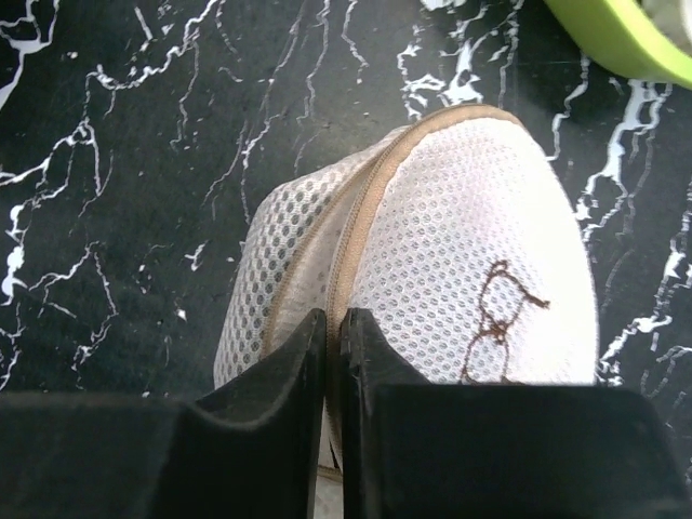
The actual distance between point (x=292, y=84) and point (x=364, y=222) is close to 15 centimeters.
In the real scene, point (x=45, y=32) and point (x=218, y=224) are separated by 13 centimeters, point to point.
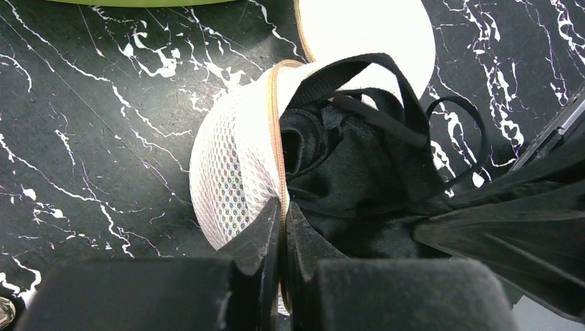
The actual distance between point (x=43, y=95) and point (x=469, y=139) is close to 39 centimeters.
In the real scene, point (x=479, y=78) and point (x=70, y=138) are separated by 40 centimeters, point to point.
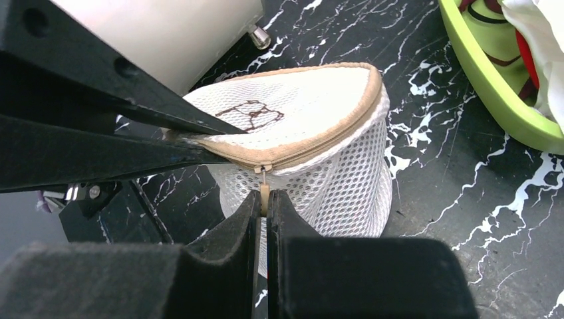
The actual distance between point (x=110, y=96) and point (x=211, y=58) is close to 25 centimeters.
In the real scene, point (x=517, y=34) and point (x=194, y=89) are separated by 36 centimeters, point to point.
